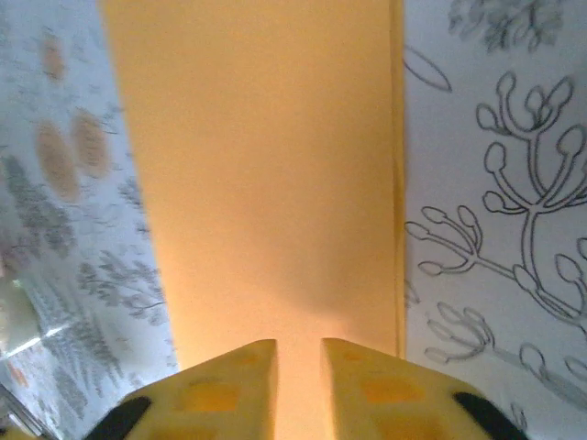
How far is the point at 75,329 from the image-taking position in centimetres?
24.6

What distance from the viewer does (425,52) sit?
6.7 centimetres

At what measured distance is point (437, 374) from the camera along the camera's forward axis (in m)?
0.070

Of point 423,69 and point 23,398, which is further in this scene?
point 23,398

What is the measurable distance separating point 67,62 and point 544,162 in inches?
6.51

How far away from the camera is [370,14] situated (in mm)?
70

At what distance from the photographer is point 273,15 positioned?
8.2cm

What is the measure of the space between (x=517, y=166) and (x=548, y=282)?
0.076ft

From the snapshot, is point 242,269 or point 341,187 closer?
point 341,187

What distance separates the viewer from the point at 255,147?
0.098 m

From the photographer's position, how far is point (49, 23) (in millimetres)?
140

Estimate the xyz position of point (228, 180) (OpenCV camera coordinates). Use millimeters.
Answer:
(-20, -12, 109)

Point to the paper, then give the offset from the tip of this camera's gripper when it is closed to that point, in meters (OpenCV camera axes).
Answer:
[266,164], offset (-0.009, -0.051, 0.005)

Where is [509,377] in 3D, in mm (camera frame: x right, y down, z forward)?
(46, 34, 77)

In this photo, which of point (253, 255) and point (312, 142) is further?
point (253, 255)

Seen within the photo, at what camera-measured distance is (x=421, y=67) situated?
6.8cm

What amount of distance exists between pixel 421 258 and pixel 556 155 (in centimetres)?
3.2

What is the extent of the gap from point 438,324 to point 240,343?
0.076 m
